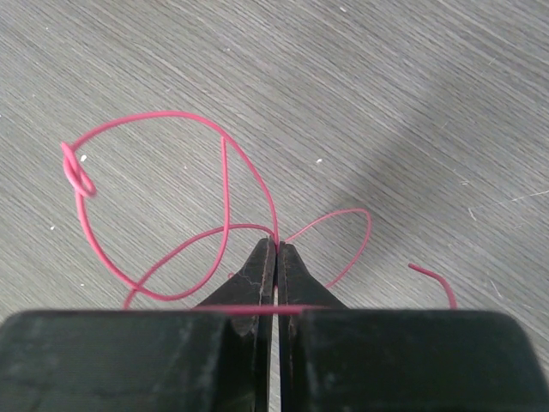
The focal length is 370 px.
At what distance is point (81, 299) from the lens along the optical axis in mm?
290

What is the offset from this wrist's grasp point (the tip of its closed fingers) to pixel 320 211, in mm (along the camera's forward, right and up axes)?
(88, 29, 14)

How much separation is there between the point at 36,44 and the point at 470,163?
311 mm

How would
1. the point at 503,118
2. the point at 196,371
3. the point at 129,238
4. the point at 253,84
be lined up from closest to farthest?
the point at 196,371, the point at 503,118, the point at 253,84, the point at 129,238

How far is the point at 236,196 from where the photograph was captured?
0.250 m

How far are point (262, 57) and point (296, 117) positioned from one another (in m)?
0.044

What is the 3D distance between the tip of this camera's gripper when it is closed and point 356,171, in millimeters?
102

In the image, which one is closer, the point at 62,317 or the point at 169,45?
the point at 62,317

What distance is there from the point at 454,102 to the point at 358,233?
9.5 cm

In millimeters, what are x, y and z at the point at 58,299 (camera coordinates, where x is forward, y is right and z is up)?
(295, -171, -74)

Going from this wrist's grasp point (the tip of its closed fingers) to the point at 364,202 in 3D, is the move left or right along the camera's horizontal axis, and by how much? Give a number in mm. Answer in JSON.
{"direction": "right", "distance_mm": 56}

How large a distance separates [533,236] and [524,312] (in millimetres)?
46

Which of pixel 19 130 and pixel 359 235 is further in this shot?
pixel 19 130

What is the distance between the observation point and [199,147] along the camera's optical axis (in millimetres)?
252

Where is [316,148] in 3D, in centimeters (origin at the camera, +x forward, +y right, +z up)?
(23.4, 2.6, 3.6)

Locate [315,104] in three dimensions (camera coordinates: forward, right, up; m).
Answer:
(0.231, 0.026, 0.063)

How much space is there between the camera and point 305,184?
23.8cm

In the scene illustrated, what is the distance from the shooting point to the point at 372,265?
0.233 m

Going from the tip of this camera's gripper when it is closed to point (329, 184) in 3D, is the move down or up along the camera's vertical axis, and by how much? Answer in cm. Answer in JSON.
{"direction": "up", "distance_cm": 3.1}

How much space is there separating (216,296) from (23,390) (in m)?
0.060

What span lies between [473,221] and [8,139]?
1.110 feet

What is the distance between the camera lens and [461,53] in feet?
0.681

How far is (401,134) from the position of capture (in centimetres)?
22.0

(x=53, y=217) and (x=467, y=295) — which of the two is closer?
(x=467, y=295)

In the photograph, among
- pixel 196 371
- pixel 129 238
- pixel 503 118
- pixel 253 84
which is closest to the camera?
pixel 196 371

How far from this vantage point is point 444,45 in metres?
0.209

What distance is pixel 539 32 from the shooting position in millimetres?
197
